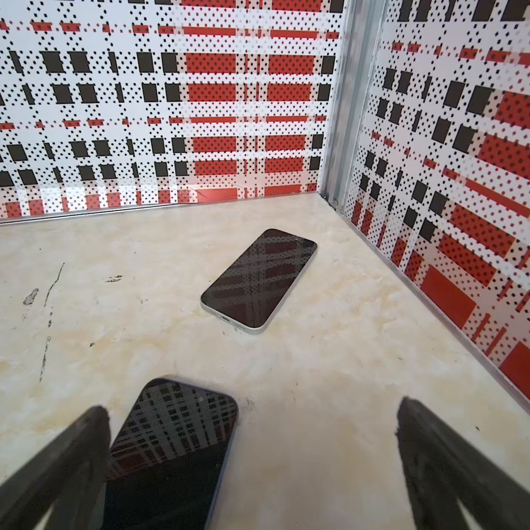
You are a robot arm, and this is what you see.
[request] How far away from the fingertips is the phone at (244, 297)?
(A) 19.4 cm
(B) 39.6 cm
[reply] (A)
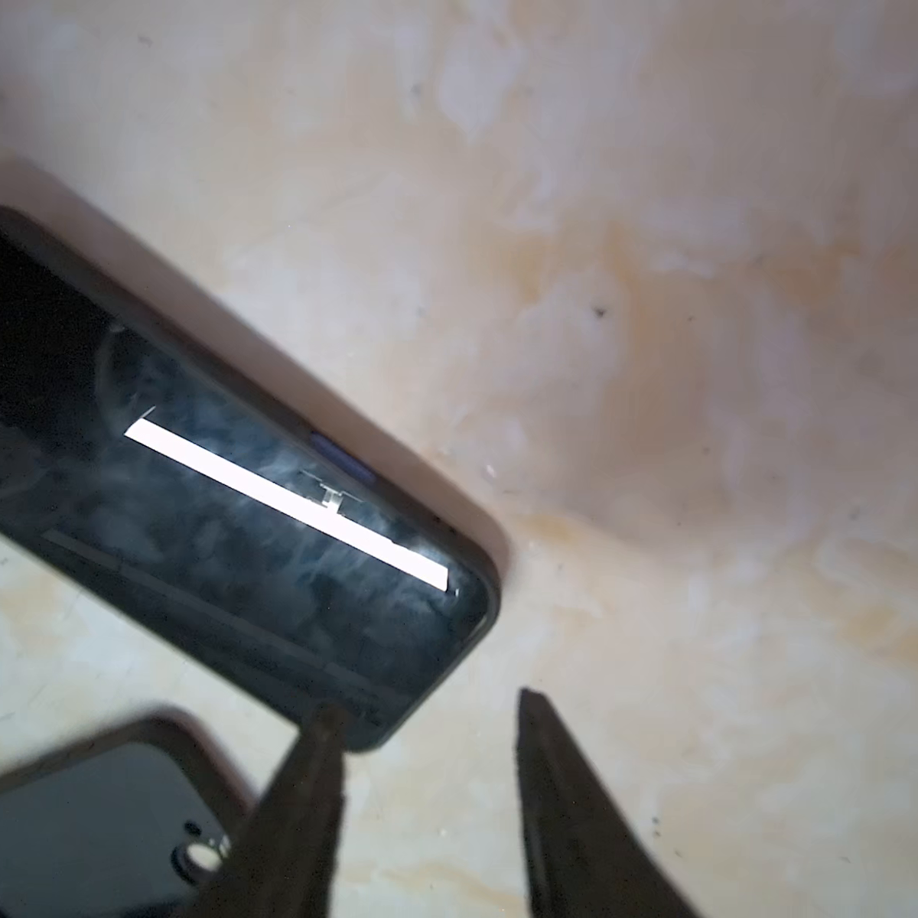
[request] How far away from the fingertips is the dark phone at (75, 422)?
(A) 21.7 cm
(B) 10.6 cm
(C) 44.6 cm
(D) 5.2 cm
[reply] (B)
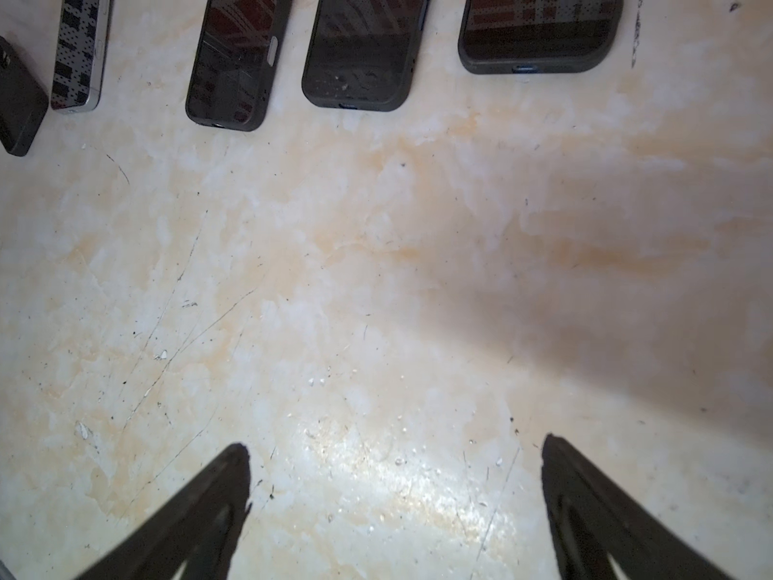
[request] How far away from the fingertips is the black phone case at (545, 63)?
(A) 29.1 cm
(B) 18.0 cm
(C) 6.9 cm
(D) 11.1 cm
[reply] (B)
